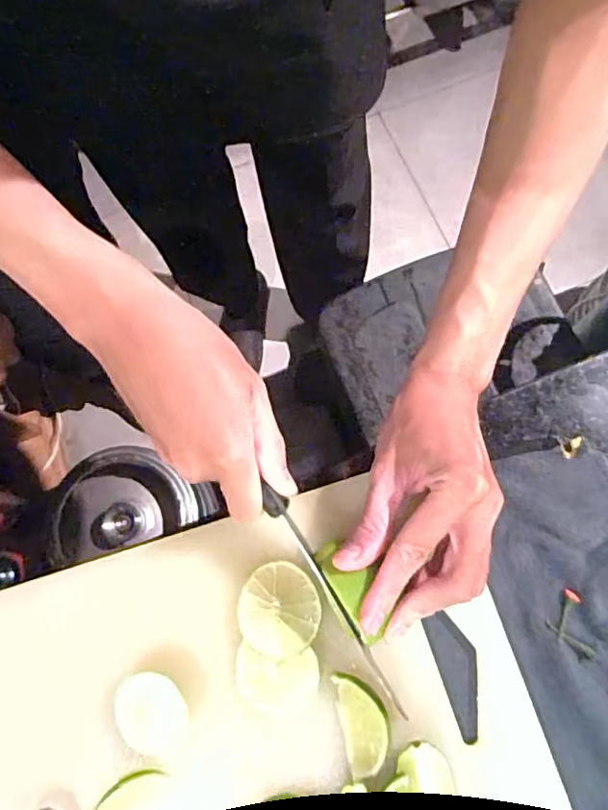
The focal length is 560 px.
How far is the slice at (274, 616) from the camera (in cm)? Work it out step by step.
Opposite edges: (279, 560), (279, 661)
Physical span ≈ 6.0 cm
Apparent span = 661 − 560 = 101 px
Depth = focal length × physical span / apparent span = 560 × 6.0 / 101 = 33.3 cm
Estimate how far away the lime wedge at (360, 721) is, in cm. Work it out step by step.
Opposite edges: (342, 674), (364, 781)
Physical span ≈ 6.2 cm
Apparent span = √((364 − 342)² + (781 − 674)²) = 109 px
Depth = focal length × physical span / apparent span = 560 × 6.2 / 109 = 31.9 cm
